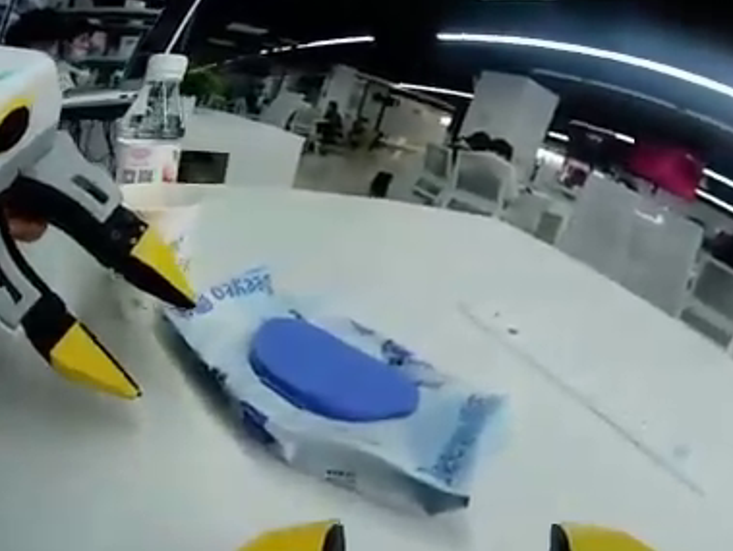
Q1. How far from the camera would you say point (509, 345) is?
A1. 35.6 centimetres, roughly.

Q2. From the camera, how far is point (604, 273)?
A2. Around 118.4 centimetres.

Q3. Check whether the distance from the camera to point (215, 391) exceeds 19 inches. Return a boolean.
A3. false

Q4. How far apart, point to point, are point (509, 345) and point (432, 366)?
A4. Just about 12.4 centimetres.

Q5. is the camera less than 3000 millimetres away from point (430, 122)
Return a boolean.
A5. false

